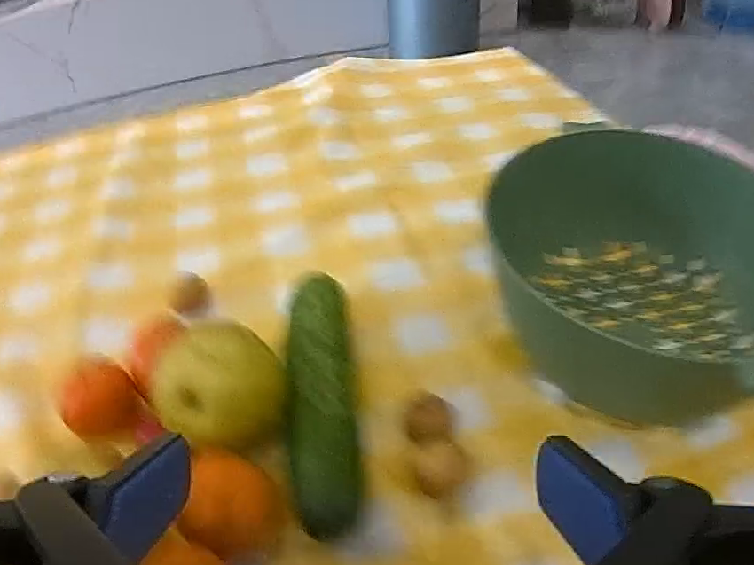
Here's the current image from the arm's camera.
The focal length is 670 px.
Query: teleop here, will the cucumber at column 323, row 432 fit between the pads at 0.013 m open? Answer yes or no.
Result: no
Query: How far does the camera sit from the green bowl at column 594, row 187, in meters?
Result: Close to 0.398 m.
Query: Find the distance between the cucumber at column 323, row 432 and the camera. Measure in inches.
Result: 11.3 in.
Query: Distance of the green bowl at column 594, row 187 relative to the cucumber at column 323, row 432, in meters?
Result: Approximately 0.233 m.
